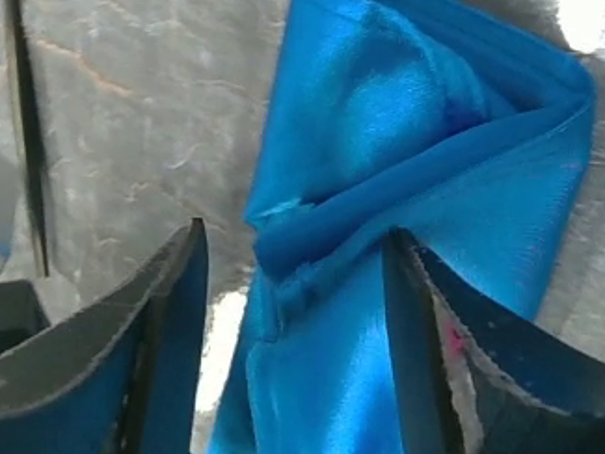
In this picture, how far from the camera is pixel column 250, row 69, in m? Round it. 0.22 m
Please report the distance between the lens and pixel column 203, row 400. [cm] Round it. 28 cm
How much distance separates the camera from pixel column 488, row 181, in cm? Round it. 16 cm
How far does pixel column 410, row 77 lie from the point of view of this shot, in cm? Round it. 16 cm
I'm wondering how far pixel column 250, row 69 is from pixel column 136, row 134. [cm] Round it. 6 cm
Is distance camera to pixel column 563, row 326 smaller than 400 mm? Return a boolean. true
